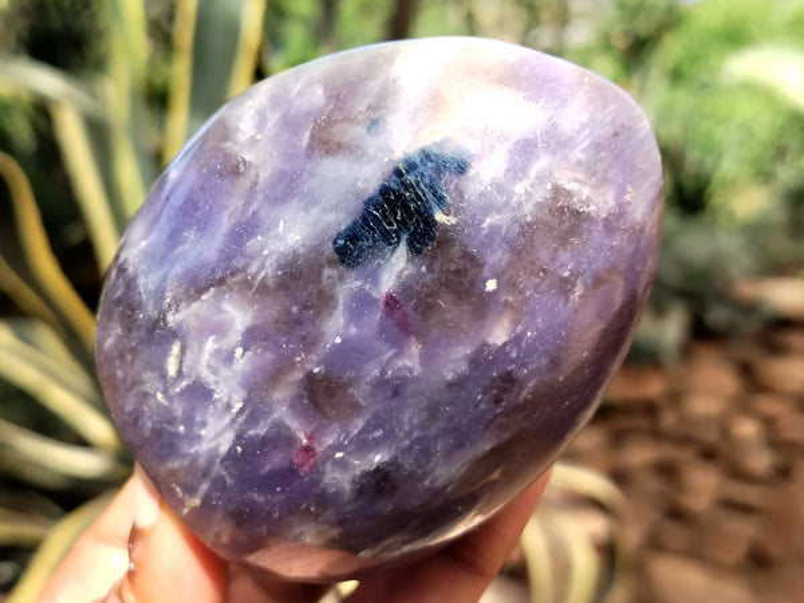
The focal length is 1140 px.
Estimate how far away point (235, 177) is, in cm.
16.6
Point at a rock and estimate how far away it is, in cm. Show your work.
Location: (378, 299)
Opposite edges: (157, 484), (623, 94)
Span in the image = √((623 - 157)² + (484 - 94)²) = 608 px
Real span ≈ 8.6 cm
Depth = focal length × real span / span in the image = 1140 × 8.6 / 608 = 16.1 cm
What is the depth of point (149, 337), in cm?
16.4
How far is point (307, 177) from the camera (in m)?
0.163
